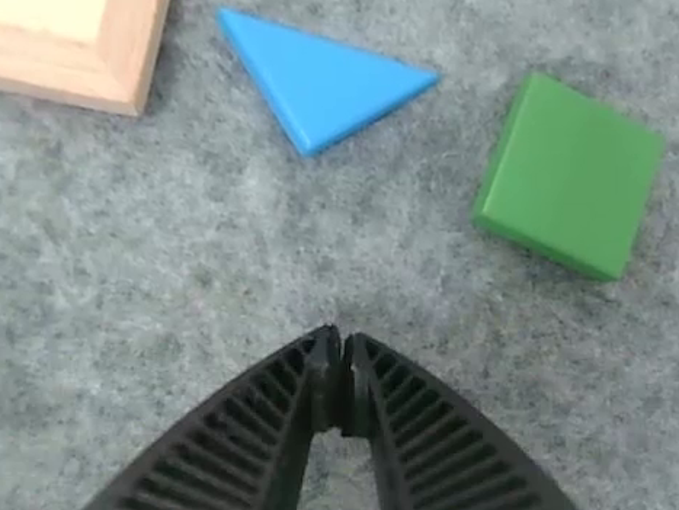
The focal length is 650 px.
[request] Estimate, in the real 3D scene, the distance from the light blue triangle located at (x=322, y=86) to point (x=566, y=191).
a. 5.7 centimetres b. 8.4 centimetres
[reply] a
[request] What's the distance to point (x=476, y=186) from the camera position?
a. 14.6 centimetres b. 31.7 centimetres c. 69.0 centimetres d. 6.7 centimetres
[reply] a
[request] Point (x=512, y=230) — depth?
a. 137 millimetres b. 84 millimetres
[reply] a
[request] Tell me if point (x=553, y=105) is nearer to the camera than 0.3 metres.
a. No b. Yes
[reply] b
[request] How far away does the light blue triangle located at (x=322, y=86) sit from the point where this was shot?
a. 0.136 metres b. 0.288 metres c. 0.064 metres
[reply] a
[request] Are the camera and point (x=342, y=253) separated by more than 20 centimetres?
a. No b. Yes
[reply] a
